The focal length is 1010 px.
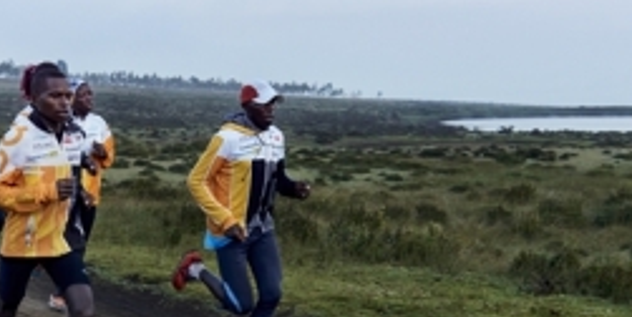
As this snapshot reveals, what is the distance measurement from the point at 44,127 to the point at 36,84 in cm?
26

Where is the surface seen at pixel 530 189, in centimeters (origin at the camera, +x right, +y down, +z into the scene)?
(511, 78, 2535)

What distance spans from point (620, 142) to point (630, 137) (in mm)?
8471

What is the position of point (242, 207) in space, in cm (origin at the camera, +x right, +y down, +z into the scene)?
(-50, 34, 688)

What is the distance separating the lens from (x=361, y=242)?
13320 mm

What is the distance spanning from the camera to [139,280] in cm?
1056

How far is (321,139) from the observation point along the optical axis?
62.7 m

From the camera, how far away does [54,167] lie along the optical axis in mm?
5875

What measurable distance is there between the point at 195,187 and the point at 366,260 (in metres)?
6.14

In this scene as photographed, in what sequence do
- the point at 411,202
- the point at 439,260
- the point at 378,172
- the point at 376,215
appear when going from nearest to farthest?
the point at 439,260, the point at 376,215, the point at 411,202, the point at 378,172

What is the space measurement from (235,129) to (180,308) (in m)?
3.00

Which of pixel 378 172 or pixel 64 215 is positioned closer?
pixel 64 215

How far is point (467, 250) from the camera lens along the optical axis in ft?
45.7

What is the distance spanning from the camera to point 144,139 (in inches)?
2224

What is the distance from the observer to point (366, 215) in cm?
1851

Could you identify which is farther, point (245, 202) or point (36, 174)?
point (245, 202)

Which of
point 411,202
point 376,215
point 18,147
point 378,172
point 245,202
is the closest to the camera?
point 18,147

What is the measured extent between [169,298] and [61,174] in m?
4.00

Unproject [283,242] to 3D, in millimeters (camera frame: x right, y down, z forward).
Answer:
(-450, 1140, 13646)

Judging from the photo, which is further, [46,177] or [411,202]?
[411,202]

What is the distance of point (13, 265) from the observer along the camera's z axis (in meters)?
5.99

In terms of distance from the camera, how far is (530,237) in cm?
1811

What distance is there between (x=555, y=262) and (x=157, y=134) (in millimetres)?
53497
